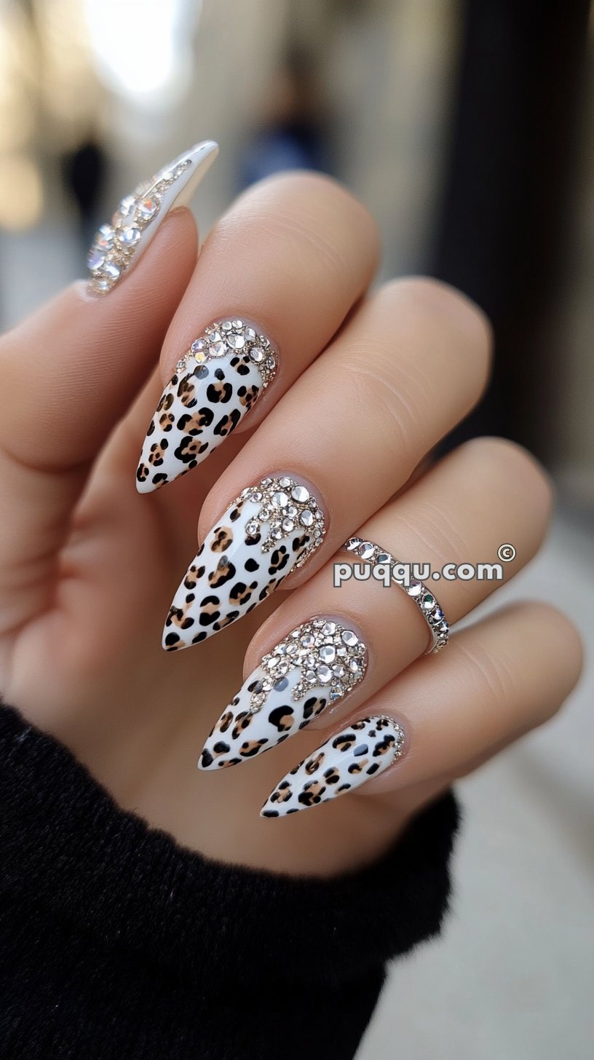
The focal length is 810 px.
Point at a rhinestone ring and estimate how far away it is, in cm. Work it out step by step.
Pixel: (410, 590)
Edge pixels: (359, 537), (448, 636)
Apparent size = sqrt((448 - 359)**2 + (636 - 537)**2) = 133 px
Physical size ~ 1.7 cm
Distance from the camera = focal length * physical size / apparent size = 810 * 1.7 / 133 = 10.4 cm
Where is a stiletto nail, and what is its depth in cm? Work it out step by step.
Pixel: (206, 401)
Edge pixels: (140, 492), (255, 329)
Apparent size = sqrt((255 - 140)**2 + (492 - 329)**2) = 199 px
Physical size ~ 2.5 cm
Distance from the camera = focal length * physical size / apparent size = 810 * 2.5 / 199 = 10.2 cm
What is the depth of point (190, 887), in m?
0.107
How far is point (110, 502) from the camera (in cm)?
13.1
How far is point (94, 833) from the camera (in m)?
0.105
